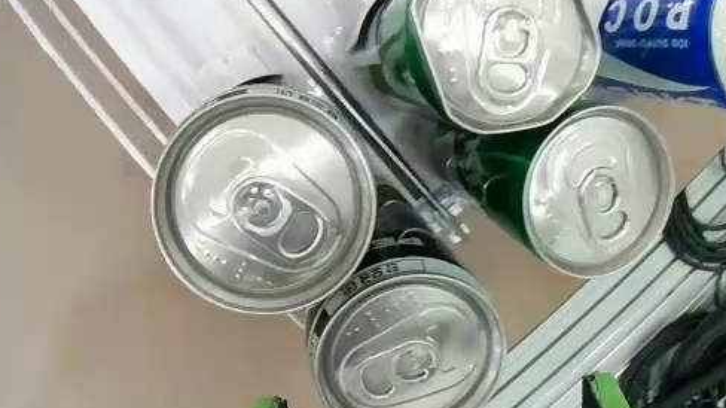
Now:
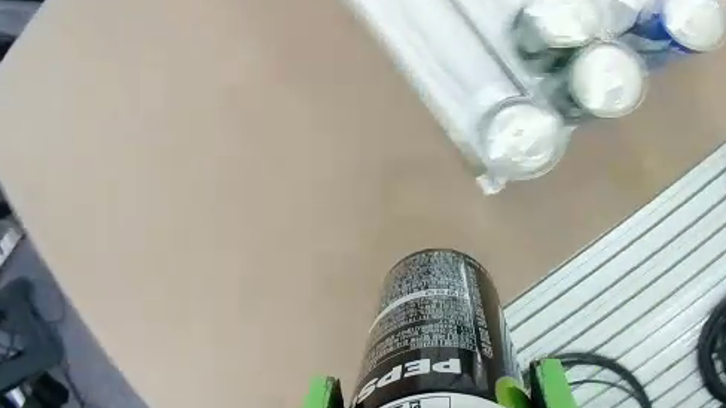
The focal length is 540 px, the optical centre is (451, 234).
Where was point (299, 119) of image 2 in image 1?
[11, 230]
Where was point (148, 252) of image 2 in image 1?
out of view
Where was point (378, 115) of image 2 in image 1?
[128, 210]
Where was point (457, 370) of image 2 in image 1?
moved
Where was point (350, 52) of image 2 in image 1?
[68, 103]
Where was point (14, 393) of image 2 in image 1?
out of view
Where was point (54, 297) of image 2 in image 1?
out of view
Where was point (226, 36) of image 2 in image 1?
out of view
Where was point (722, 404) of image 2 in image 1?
out of view
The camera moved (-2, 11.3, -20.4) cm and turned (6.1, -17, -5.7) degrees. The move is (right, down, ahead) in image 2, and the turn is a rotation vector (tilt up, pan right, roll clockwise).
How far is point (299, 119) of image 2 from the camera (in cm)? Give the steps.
Match in image 1: (11, 230)
Lens distortion: too large to triangulate
Estimated depth ≈ 48.7 cm
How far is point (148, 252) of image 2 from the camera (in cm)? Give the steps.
Match in image 1: out of view, so can't triangulate
Estimated depth ≈ 51.7 cm
